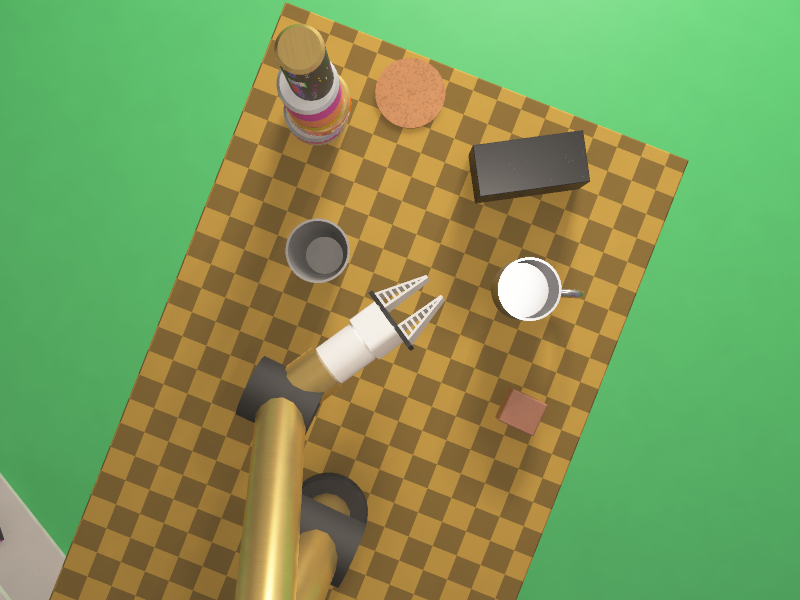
Estimate the camera's range to the box at <528, 166>.

1.21 meters

Estimate the camera's range to the cup at <317, 250>.

1.29 meters

Estimate the camera's range to the block at <521, 411>.

1.25 meters

